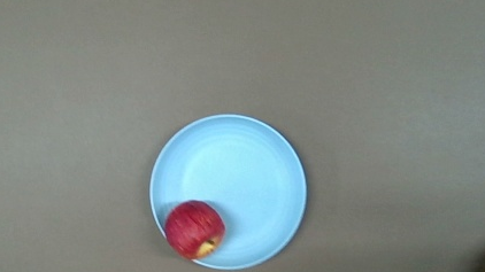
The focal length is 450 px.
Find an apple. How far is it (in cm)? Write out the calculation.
Position in the image: (194, 231)
Edges: (175, 207), (213, 250)
Size in the image = √((213 - 175)² + (250 - 207)²) = 57 px
True size ≈ 7.1 cm
Depth = focal length × true size / size in the image = 450 × 7.1 / 57 = 56.1 cm
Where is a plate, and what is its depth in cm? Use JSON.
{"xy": [252, 173], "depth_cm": 58.7}
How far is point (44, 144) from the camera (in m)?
0.62
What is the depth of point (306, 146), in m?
0.58
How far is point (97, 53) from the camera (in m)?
0.61
